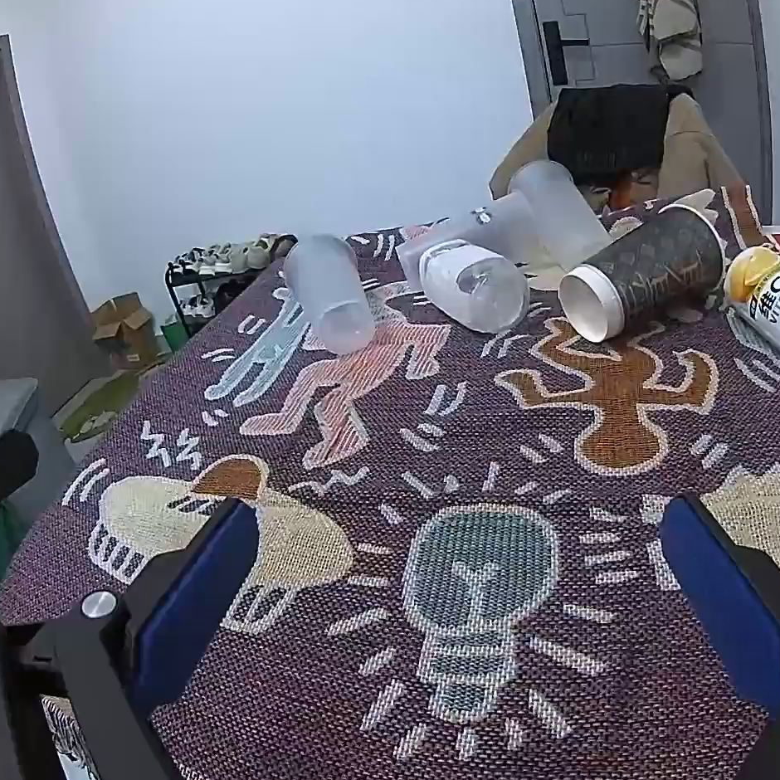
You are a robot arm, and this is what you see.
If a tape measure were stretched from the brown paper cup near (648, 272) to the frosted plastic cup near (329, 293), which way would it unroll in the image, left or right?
left
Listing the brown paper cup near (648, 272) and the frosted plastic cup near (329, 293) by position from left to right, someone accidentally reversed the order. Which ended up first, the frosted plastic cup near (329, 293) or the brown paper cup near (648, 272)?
the brown paper cup
